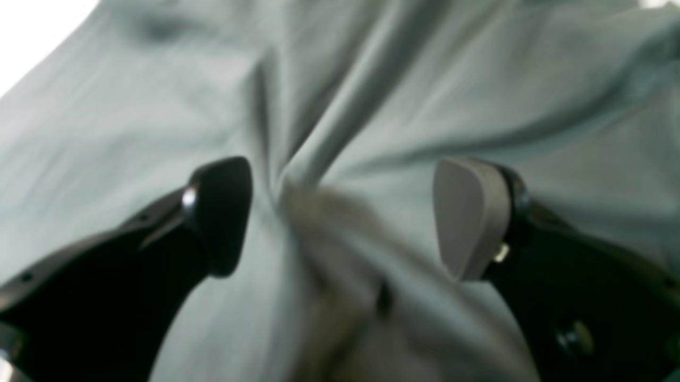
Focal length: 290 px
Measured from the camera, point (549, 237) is 6.4 centimetres away.
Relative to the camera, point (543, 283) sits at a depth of 6.7 centimetres.
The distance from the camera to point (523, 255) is 7.1 centimetres.
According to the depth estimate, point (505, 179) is 7.1 centimetres from the camera.
